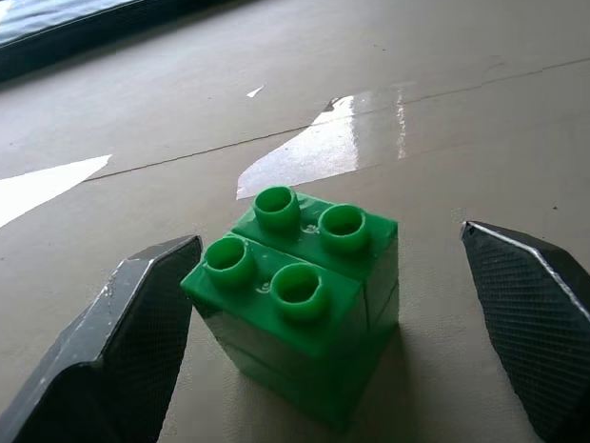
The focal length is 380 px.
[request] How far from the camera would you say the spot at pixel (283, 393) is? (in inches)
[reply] 3.4 in.
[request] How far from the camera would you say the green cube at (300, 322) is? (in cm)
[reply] 6.7 cm.
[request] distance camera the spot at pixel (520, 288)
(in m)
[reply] 0.072 m.
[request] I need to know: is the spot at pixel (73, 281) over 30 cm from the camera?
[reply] No.
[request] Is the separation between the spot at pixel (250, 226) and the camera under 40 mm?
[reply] No.
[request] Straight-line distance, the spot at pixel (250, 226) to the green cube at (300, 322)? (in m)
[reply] 0.026 m.
